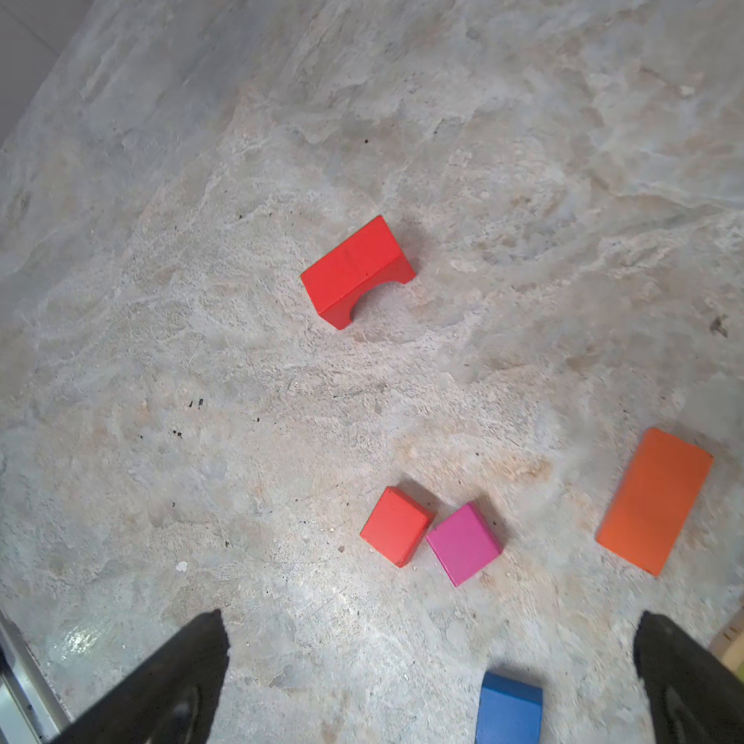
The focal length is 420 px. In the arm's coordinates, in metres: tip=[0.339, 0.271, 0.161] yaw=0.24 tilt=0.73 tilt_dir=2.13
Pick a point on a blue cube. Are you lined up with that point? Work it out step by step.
Blue cube: at (512, 701)
Going straight down, the gripper lands at: (489, 563)
Offset right in the image ≈ 0.009 m
Offset up in the image ≈ -0.060 m
Image right, in the arm's axes = (cos(yaw), sin(yaw)) = (cos(0.24), sin(0.24)) = (0.971, 0.238)
Image up, in the arm's axes = (-sin(yaw), cos(yaw)) = (-0.238, 0.971)
Move = offset right · image right + offset up · image up = 0.009 · (0.971, 0.238) + (-0.060) · (-0.238, 0.971) = (0.023, -0.056) m
New position = tip + move = (0.339, 0.271) + (0.023, -0.056) = (0.362, 0.215) m
Distance to move = √(0.023² + (-0.056)²) = 0.061 m
Lined up (within 0.02 m)? 0.061 ≥ 0.02, so no
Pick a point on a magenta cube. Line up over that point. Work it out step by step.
Magenta cube: at (462, 540)
Going straight down, the gripper lands at: (489, 563)
Offset right in the image ≈ -0.013 m
Offset up in the image ≈ 0.010 m
Image right, in the arm's axes = (cos(yaw), sin(yaw)) = (cos(0.24), sin(0.24)) = (0.971, 0.238)
Image up, in the arm's axes = (-sin(yaw), cos(yaw)) = (-0.238, 0.971)
Move = offset right · image right + offset up · image up = -0.013 · (0.971, 0.238) + 0.010 · (-0.238, 0.971) = (-0.015, 0.007) m
New position = tip + move = (0.339, 0.271) + (-0.015, 0.007) = (0.324, 0.278) m
Distance to move = √((-0.015)² + 0.007²) = 0.017 m
Lined up before moving (within 0.02 m)? 0.017 < 0.02, so yes
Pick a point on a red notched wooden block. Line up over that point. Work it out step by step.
Red notched wooden block: at (367, 261)
Going straight down, the gripper lands at: (489, 563)
Offset right in the image ≈ -0.062 m
Offset up in the image ≈ 0.156 m
Image right, in the arm's axes = (cos(yaw), sin(yaw)) = (cos(0.24), sin(0.24)) = (0.971, 0.238)
Image up, in the arm's axes = (-sin(yaw), cos(yaw)) = (-0.238, 0.971)
Move = offset right · image right + offset up · image up = -0.062 · (0.971, 0.238) + 0.156 · (-0.238, 0.971) = (-0.097, 0.137) m
New position = tip + move = (0.339, 0.271) + (-0.097, 0.137) = (0.242, 0.408) m
Distance to move = √((-0.097)² + 0.137²) = 0.168 m
Lined up before moving (within 0.02 m)? 0.168 ≥ 0.02, so no
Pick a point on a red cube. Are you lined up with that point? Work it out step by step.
Red cube: at (400, 520)
Going straight down, the gripper lands at: (489, 563)
Offset right in the image ≈ -0.048 m
Offset up in the image ≈ 0.020 m
Image right, in the arm's axes = (cos(yaw), sin(yaw)) = (cos(0.24), sin(0.24)) = (0.971, 0.238)
Image up, in the arm's axes = (-sin(yaw), cos(yaw)) = (-0.238, 0.971)
Move = offset right · image right + offset up · image up = -0.048 · (0.971, 0.238) + 0.020 · (-0.238, 0.971) = (-0.051, 0.008) m
New position = tip + move = (0.339, 0.271) + (-0.051, 0.008) = (0.288, 0.279) m
Distance to move = √((-0.051)² + 0.008²) = 0.052 m
Lined up (within 0.02 m)? 0.052 ≥ 0.02, so no
